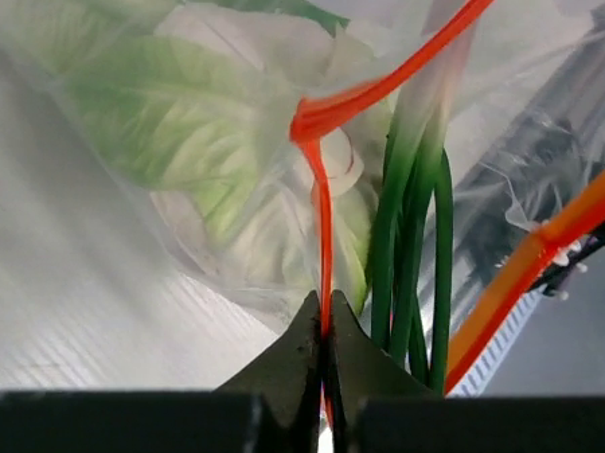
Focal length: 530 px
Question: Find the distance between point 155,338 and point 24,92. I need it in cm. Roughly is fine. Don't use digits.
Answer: thirteen centimetres

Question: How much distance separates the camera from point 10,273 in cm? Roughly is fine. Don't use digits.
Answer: twenty-four centimetres

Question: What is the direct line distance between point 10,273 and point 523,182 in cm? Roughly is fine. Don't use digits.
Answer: thirty-nine centimetres

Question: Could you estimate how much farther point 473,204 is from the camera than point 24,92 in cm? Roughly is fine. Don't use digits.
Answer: twenty centimetres

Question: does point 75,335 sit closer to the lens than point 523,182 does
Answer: yes

